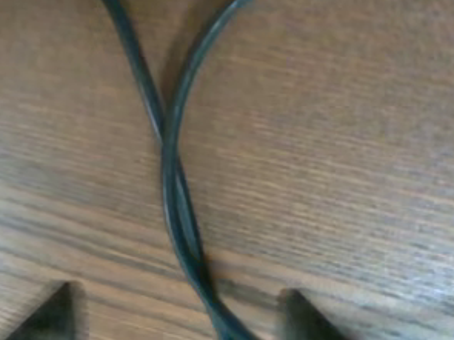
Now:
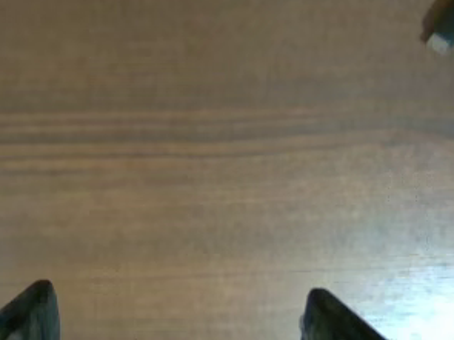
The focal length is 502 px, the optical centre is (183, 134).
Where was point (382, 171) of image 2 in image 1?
out of view
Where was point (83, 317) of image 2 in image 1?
out of view
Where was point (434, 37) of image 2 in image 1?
out of view
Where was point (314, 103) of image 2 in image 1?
out of view
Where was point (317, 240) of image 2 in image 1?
out of view
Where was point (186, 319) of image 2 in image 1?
out of view
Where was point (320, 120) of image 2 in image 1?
out of view
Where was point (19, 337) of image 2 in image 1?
on the gripper
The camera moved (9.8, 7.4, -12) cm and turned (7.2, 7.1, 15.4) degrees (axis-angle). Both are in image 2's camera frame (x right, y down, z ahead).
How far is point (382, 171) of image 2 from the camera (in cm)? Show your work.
In image 1: out of view, so can't triangulate
Depth by eye ~ 29.1 cm
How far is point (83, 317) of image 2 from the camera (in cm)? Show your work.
In image 1: out of view, so can't triangulate
Depth by eye ~ 30.6 cm
